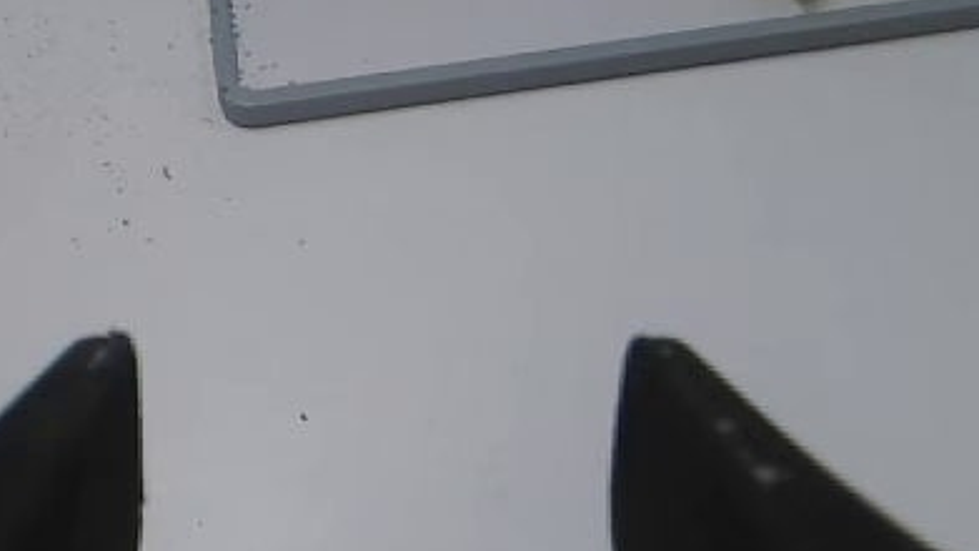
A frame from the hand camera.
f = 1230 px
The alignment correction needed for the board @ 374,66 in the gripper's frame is 0.3 cm right and 6.6 cm down.
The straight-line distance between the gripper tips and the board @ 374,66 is 31.3 cm.
